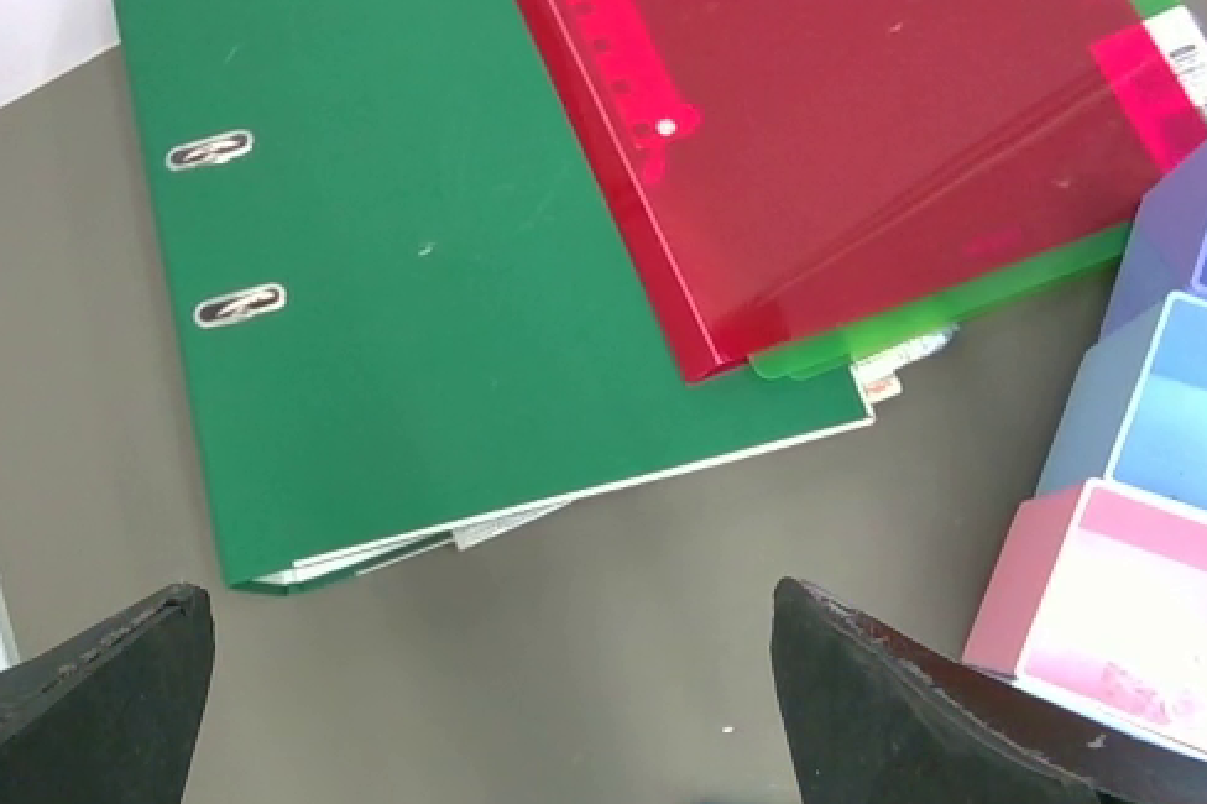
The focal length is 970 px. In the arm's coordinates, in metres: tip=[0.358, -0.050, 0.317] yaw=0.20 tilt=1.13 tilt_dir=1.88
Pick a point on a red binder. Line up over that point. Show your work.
Red binder: at (849, 97)
Where the gripper would land: (640, 684)
Error right in the image ≈ 0.106 m
Error up in the image ≈ 0.252 m
Image right, in the arm's axes = (cos(yaw), sin(yaw)) = (cos(0.20), sin(0.20)) = (0.980, 0.199)
Image up, in the arm's axes = (-sin(yaw), cos(yaw)) = (-0.199, 0.980)
Move = error right × image right + error up × image up = 0.106 × (0.980, 0.199) + 0.252 × (-0.199, 0.980) = (0.054, 0.268) m
Goal = tip + move = (0.358, -0.050) + (0.054, 0.268) = (0.412, 0.218) m
Distance to move = √(0.054² + 0.268²) = 0.273 m
Lined up before the move (within 0.02 m)? 0.273 ≥ 0.02, so no
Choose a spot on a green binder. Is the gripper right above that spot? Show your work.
Green binder: at (426, 354)
Where the gripper would land: (640, 684)
Error right in the image ≈ -0.079 m
Error up in the image ≈ 0.134 m
Image right, in the arm's axes = (cos(yaw), sin(yaw)) = (cos(0.20), sin(0.20)) = (0.980, 0.199)
Image up, in the arm's axes = (-sin(yaw), cos(yaw)) = (-0.199, 0.980)
Move = error right × image right + error up × image up = -0.079 × (0.980, 0.199) + 0.134 × (-0.199, 0.980) = (-0.104, 0.116) m
Goal = tip + move = (0.358, -0.050) + (-0.104, 0.116) = (0.254, 0.066) m
Distance to move = √((-0.104)² + 0.116²) = 0.156 m
Lined up (within 0.02 m)? 0.156 ≥ 0.02, so no
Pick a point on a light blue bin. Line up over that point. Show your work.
Light blue bin: at (1163, 406)
Where the gripper would land: (640, 684)
Error right in the image ≈ 0.220 m
Error up in the image ≈ 0.109 m
Image right, in the arm's axes = (cos(yaw), sin(yaw)) = (cos(0.20), sin(0.20)) = (0.980, 0.199)
Image up, in the arm's axes = (-sin(yaw), cos(yaw)) = (-0.199, 0.980)
Move = error right × image right + error up × image up = 0.220 × (0.980, 0.199) + 0.109 × (-0.199, 0.980) = (0.194, 0.151) m
Goal = tip + move = (0.358, -0.050) + (0.194, 0.151) = (0.552, 0.101) m
Distance to move = √(0.194² + 0.151²) = 0.246 m
Lined up before the move (within 0.02 m)? 0.246 ≥ 0.02, so no
